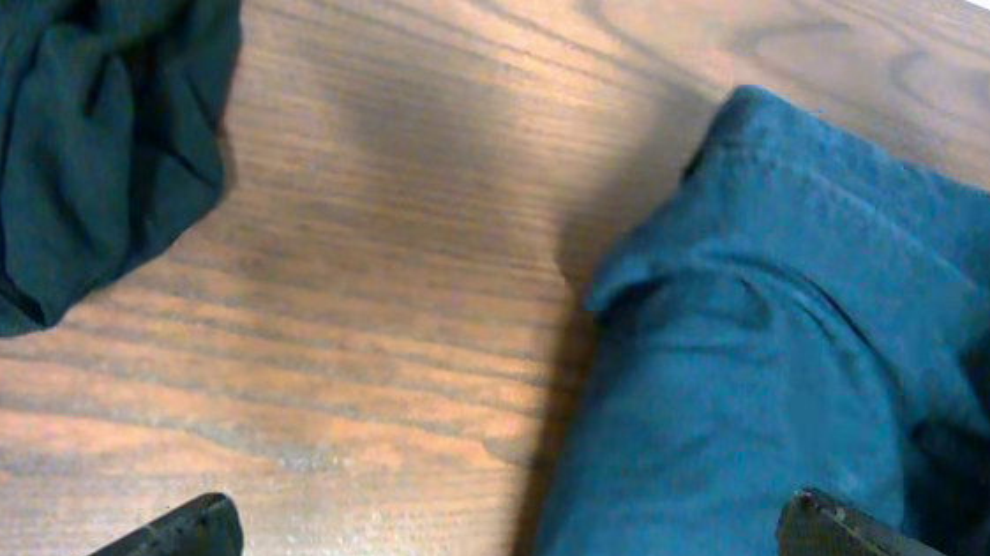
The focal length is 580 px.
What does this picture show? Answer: It shows a blue piece of fabric and a darker piece of fabric lying on a wood-grain surface, with the tips of my gripper at the bottom edge.
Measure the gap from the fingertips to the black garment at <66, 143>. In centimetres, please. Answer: 18.1 cm
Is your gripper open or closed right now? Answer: My gripper is open.
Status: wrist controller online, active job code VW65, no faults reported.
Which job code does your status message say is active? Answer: VW65
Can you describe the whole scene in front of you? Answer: I'm looking down at a brown wood-grain surface. A blue piece of cloth, which looks like a garment, lies on the right, and a crumpled, very dark piece of cloth is at the upper left. My two dark gripper fingers show at the bottom edge, with bare wood between the two cloths.
